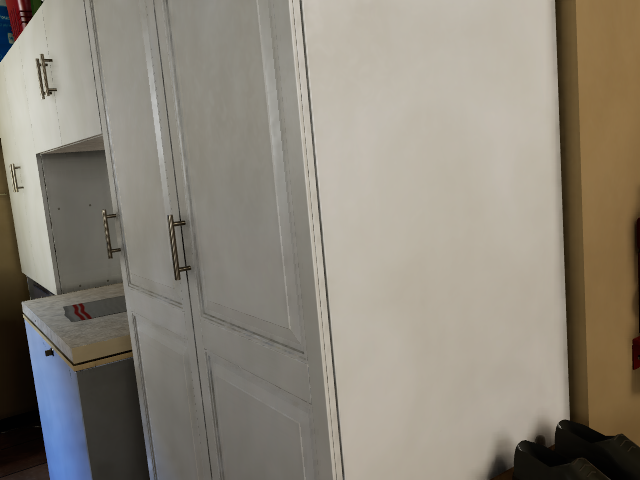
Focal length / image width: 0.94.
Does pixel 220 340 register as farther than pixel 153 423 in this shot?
No

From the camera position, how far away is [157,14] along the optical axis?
1217mm

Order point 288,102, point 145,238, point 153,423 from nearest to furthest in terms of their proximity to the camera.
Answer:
1. point 288,102
2. point 145,238
3. point 153,423

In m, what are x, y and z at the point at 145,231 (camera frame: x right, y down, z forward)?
(-0.429, -0.021, 1.490)

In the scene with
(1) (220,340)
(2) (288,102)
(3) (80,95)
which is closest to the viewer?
(2) (288,102)

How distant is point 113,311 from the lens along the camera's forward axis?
217.0 centimetres

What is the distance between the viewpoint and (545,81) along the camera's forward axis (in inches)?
45.15

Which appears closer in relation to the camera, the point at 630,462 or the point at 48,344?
the point at 630,462

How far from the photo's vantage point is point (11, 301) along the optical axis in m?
3.400

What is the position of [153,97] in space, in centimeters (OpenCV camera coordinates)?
(-36.2, -30.9, 131.7)

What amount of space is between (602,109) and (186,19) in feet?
2.674

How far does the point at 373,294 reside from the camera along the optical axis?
942 millimetres

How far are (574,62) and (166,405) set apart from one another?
1233 mm

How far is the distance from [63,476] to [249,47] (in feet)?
6.457

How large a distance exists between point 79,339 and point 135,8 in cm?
101.3

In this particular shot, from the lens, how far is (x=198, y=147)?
1151 millimetres

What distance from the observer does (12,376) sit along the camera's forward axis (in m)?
3.427

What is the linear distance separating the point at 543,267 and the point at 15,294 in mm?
3106

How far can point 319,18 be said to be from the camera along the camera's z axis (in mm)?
855

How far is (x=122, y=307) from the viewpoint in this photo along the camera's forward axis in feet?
7.290

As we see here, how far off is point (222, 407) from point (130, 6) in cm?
89.2

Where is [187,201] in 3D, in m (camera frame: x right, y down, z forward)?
(-0.271, -0.079, 1.238)

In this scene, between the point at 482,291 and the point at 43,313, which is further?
the point at 43,313
